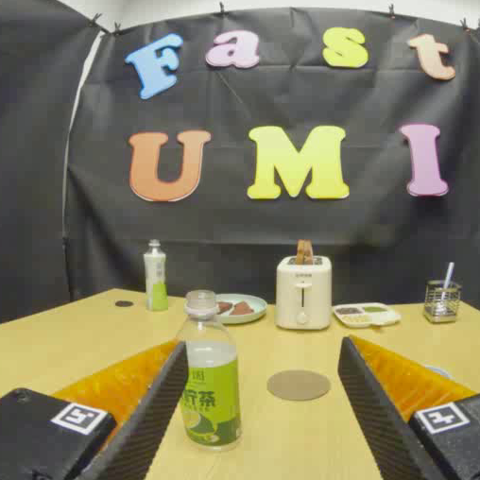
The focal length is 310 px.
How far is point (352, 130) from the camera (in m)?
1.044
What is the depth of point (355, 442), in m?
0.240
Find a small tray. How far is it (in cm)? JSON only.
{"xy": [366, 313], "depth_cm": 72.3}
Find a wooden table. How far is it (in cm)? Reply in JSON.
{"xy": [32, 348], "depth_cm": 38.7}
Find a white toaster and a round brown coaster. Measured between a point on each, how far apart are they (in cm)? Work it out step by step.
White toaster: at (303, 291), depth ~ 66.8 cm
Round brown coaster: at (299, 385), depth ~ 37.9 cm
Offset in the image plane ~ 10.0 cm
Depth offset = 66.8 - 37.9 = 28.9 cm
Straight-line distance = sqrt(offset in the image plane**2 + depth offset**2) = sqrt(10.0**2 + 28.9**2) = 30.6 cm
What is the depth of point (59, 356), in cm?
38.7
